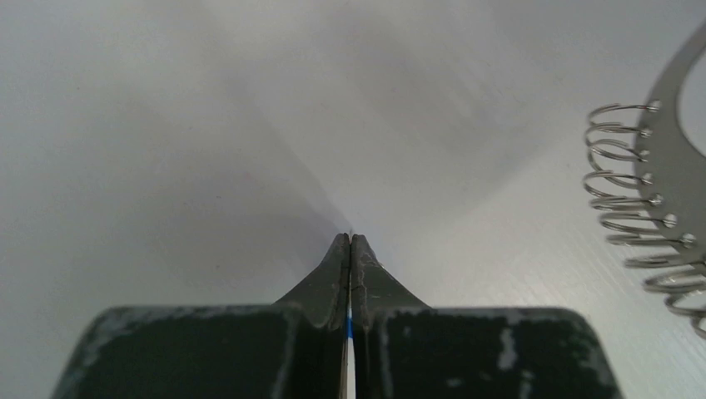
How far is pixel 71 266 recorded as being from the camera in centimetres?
16.4

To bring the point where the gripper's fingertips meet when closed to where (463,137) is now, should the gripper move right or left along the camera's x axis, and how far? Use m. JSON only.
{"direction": "right", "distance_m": 0.057}

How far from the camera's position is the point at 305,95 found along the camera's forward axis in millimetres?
183

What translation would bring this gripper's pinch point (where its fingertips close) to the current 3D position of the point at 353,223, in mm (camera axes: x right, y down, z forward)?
(1, -7, 25)

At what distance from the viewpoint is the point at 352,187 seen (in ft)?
0.58

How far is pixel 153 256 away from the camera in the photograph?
167 mm

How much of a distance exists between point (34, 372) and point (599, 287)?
0.27 metres

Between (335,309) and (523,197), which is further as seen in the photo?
(523,197)

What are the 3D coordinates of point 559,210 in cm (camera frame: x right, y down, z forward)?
(10.3, 0.4, 18.1)

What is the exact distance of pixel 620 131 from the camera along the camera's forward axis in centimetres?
18.8

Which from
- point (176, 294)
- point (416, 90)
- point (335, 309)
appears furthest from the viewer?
point (416, 90)

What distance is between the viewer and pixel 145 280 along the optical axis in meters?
0.17

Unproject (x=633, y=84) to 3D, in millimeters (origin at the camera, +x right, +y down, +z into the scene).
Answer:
(151, -64, 193)

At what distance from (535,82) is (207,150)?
174 mm

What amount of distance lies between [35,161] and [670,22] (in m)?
0.34

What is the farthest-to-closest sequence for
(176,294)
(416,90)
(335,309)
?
1. (416,90)
2. (176,294)
3. (335,309)

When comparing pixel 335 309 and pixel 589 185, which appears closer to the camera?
pixel 335 309

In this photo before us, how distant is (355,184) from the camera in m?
0.18

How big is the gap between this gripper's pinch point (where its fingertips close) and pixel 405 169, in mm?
53

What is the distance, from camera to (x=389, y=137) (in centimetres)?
18.2

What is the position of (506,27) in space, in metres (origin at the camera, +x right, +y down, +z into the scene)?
(0.082, -0.096, 0.194)

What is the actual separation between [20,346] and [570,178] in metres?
0.27

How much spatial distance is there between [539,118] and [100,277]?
230 millimetres

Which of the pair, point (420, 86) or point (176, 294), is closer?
point (176, 294)

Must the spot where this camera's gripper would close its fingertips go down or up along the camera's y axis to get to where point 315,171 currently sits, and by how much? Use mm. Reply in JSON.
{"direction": "up", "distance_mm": 32}

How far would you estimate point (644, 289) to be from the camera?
0.18 m

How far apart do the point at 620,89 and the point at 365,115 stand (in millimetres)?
140
